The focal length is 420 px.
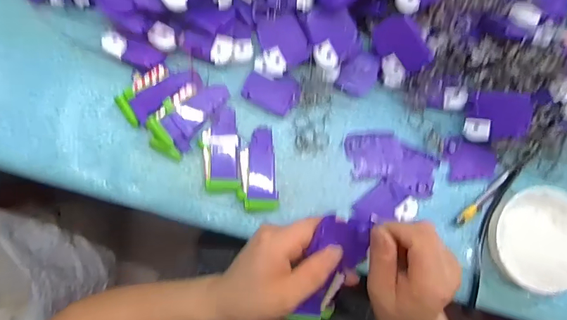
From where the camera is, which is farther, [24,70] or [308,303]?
[24,70]

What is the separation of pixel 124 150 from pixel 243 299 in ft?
0.726

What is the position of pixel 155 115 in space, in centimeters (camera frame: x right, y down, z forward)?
(-13.4, -4.7, 43.4)

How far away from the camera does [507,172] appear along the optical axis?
46.7 cm

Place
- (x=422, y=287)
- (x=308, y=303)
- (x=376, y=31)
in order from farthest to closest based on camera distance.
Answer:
(x=376, y=31) → (x=308, y=303) → (x=422, y=287)

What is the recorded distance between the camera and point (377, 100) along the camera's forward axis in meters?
0.476

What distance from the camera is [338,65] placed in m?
0.458

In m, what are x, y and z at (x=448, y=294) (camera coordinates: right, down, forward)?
(0.126, 0.103, 0.318)

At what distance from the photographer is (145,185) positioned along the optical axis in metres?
0.452

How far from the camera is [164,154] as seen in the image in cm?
45.4

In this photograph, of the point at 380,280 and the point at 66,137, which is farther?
the point at 66,137

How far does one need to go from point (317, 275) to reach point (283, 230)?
0.146ft

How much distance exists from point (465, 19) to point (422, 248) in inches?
10.33

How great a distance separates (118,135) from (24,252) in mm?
429

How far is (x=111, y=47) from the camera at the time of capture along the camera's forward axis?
0.443m

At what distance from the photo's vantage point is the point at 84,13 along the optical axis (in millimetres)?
463

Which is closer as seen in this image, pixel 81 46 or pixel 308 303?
pixel 308 303

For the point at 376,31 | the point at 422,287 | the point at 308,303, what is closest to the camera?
the point at 422,287

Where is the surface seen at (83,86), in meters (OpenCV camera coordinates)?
(-0.221, -0.081, 0.459)

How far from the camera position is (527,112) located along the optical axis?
1.440 ft

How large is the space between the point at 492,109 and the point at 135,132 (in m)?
0.391

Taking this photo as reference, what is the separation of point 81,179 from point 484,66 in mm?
448

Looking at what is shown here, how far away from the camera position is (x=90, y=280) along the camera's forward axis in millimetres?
830
